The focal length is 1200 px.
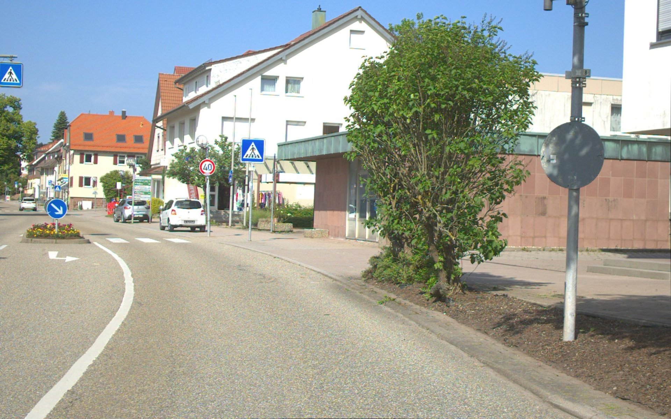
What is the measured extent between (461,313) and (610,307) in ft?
6.06

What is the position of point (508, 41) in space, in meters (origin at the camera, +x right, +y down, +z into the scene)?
(2.30, -2.14, 15.72)

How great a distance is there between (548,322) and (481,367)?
2.22 m

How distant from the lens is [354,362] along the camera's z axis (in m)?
10.7

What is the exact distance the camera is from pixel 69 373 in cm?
980

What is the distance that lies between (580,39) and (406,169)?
25.9 ft

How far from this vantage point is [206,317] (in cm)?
1423

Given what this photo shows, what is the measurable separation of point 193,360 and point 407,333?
3082 mm

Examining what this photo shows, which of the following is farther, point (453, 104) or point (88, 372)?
point (453, 104)

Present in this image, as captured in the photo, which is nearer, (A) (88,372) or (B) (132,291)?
(A) (88,372)

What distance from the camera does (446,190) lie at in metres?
15.5

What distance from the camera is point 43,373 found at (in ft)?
32.0

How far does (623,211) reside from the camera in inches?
1403

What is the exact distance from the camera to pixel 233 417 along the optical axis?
798cm

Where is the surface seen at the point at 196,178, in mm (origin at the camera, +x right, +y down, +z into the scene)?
(-7337, -1419, 64096)

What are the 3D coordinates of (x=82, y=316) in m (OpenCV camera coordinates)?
(-2.97, 1.31, 14.20)

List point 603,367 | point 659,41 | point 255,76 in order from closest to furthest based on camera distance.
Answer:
point 603,367
point 659,41
point 255,76

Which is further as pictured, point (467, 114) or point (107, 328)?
point (467, 114)

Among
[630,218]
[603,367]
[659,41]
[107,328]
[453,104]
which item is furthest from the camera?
[630,218]

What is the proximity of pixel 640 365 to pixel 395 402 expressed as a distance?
7.00ft

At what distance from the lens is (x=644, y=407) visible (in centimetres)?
826

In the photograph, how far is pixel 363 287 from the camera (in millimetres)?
19221

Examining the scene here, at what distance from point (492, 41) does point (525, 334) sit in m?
4.84
